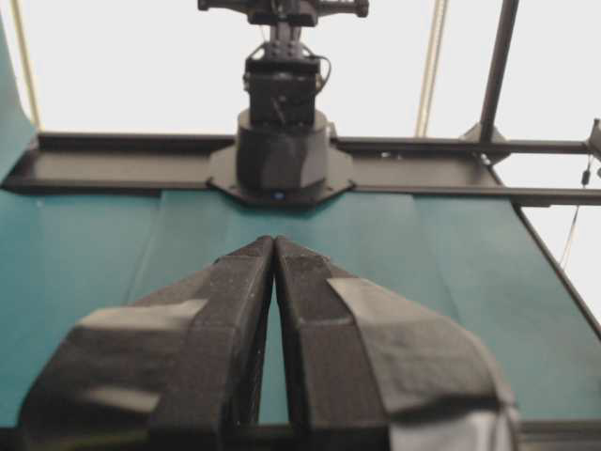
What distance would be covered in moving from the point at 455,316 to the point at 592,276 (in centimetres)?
19.0

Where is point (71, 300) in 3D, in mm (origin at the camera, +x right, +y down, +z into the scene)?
(-220, 79, 601)

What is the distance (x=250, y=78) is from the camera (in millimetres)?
684

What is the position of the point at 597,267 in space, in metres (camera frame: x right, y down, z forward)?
(0.350, 0.052, 0.676)

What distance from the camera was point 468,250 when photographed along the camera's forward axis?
68.8 cm

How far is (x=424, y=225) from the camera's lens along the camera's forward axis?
28.78 inches

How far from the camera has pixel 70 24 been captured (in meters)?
1.219

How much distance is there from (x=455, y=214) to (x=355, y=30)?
0.583 m

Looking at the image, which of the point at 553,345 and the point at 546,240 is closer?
the point at 553,345

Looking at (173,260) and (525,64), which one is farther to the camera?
(525,64)

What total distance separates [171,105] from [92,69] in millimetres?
179

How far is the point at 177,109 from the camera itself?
130.9 cm

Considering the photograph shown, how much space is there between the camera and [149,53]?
124.2cm

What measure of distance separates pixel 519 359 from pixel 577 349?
0.200 feet

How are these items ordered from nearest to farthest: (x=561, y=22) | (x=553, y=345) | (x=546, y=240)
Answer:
(x=553, y=345) < (x=546, y=240) < (x=561, y=22)

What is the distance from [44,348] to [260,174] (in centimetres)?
33.0

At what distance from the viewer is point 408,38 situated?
3.927 feet

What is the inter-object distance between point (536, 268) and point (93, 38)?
0.985 m

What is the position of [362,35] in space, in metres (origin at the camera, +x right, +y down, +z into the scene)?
(0.144, -0.374, 1.199)

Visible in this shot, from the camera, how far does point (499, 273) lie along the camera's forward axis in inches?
25.65

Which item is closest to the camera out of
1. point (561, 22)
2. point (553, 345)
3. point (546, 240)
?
point (553, 345)

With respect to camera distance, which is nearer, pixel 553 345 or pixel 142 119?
pixel 553 345

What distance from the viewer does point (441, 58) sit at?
122.4cm
